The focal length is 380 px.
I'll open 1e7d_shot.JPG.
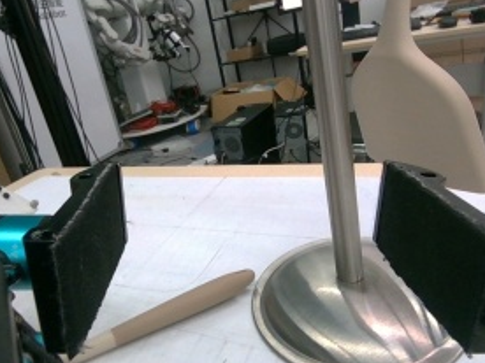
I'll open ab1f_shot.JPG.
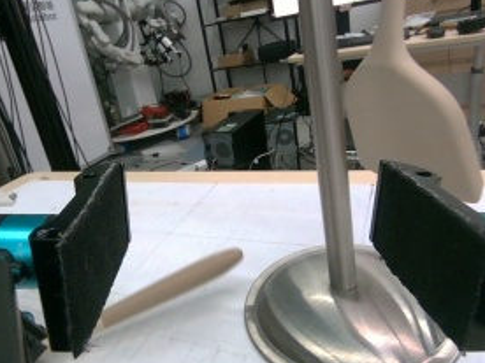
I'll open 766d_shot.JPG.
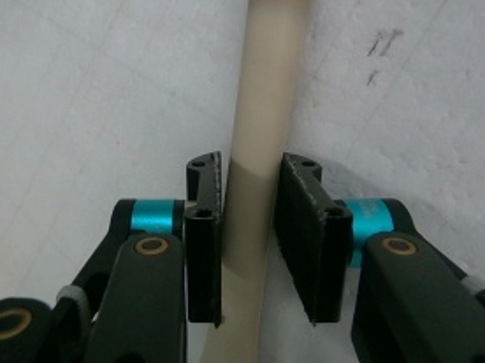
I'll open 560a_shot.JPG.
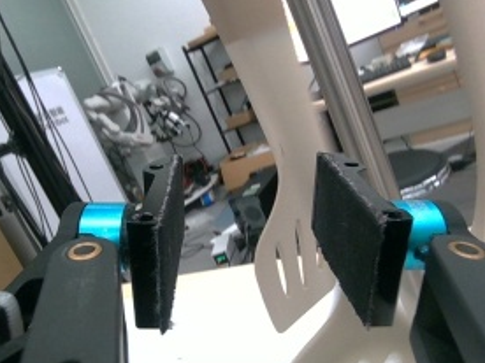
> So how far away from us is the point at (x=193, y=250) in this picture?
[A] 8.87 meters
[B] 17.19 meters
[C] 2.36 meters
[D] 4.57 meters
[C]
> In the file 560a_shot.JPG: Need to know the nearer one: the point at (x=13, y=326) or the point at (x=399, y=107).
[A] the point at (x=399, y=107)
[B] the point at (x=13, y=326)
[B]
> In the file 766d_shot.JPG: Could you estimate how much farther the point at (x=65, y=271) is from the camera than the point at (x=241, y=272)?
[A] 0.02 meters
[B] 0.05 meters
[B]
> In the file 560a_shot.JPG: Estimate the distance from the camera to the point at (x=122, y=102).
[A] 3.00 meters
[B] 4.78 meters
[A]
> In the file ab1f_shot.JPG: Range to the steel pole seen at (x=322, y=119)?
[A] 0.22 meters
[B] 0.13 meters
[A]
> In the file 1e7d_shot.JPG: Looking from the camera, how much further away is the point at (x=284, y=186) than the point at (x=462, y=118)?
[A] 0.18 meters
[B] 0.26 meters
[B]
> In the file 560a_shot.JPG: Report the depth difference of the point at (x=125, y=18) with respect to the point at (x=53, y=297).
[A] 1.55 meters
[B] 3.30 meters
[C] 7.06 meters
[B]
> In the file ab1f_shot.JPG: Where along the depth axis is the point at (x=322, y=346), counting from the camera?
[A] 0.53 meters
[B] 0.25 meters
[B]
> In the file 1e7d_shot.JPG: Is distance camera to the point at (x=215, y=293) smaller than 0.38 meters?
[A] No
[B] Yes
[B]
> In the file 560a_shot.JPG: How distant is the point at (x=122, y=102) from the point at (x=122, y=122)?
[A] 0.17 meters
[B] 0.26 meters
[A]
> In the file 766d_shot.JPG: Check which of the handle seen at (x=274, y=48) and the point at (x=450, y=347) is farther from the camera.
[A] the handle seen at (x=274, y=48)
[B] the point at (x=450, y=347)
[A]
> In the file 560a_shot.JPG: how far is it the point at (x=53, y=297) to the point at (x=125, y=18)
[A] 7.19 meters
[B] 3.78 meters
[B]
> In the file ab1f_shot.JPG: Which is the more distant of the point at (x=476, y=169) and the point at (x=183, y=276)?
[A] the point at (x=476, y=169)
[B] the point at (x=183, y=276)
[B]
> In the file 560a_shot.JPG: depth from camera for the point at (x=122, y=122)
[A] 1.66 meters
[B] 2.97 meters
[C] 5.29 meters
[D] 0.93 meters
[B]
